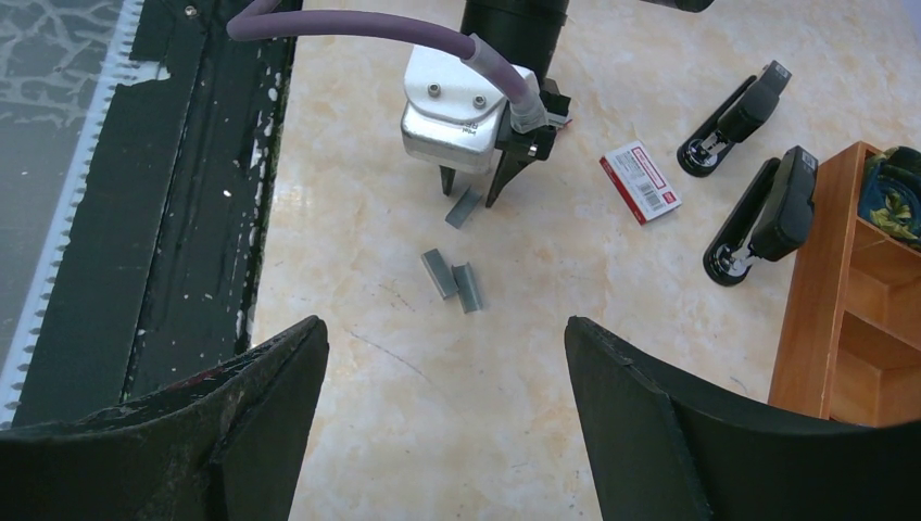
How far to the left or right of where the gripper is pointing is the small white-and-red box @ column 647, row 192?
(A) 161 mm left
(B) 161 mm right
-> B
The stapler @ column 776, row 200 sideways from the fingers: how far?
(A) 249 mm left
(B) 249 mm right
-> B
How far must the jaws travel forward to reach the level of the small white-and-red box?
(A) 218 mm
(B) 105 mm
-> A
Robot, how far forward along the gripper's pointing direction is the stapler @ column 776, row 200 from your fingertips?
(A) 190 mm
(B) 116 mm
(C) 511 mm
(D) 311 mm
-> A
